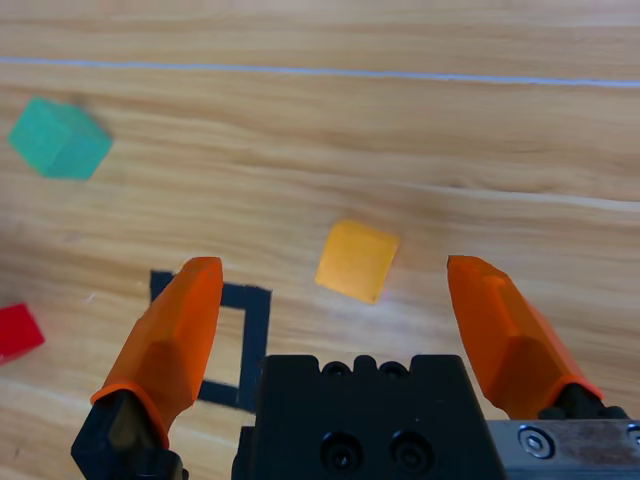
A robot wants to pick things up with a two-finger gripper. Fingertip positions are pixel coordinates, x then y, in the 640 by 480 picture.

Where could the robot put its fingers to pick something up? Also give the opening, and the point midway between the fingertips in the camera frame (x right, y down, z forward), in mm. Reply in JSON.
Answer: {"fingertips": [[317, 240], [405, 274]], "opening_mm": 62, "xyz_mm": [27, 6, 258]}

